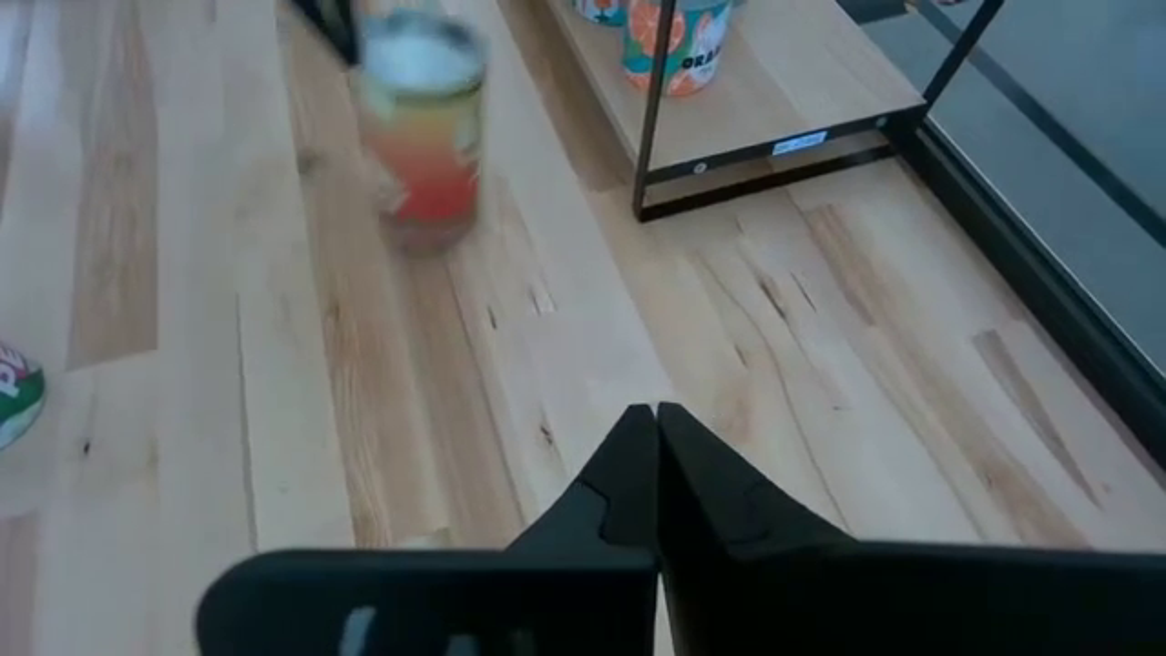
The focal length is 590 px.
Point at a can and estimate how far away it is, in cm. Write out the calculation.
Pixel: (423, 53)
Edges: (361, 128), (479, 132)
Size in pixels = sqrt((479 - 361)^2 + (132 - 128)^2) = 118 px
True size ≈ 5.9 cm
Distance = focal length * true size / size in pixels = 590 * 5.9 / 118 = 29.5 cm
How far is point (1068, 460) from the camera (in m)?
0.310
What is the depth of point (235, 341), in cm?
33.0
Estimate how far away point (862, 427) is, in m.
0.316
